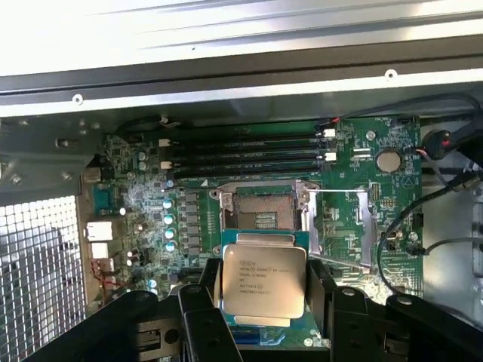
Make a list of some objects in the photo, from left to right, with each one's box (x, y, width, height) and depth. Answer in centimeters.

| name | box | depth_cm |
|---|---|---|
| green motherboard | [91, 116, 332, 187] | 29.1 |
| black cable | [115, 115, 47, 20] | 24.1 |
| black RAM slot | [172, 143, 146, 16] | 28.1 |
| black RAM slot | [173, 133, 145, 17] | 28.2 |
| black RAM slot | [174, 152, 144, 15] | 27.7 |
| black RAM slot | [174, 164, 146, 15] | 28.0 |
| metal CPU socket | [223, 244, 83, 75] | 14.1 |
| black cable | [325, 93, 156, 31] | 18.5 |
| black cable | [377, 186, 76, 108] | 24.3 |
| black cable | [420, 112, 55, 15] | 26.9 |
| black cable | [421, 167, 43, 9] | 28.3 |
| black cable | [424, 238, 59, 18] | 28.3 |

